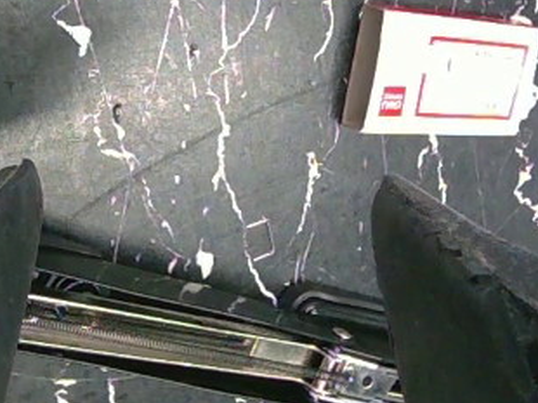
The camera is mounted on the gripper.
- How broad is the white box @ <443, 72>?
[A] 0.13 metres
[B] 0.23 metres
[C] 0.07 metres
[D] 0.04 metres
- D
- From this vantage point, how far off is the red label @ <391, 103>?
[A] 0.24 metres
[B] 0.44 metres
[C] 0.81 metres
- A
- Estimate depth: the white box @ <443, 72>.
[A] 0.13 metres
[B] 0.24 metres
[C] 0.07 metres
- B
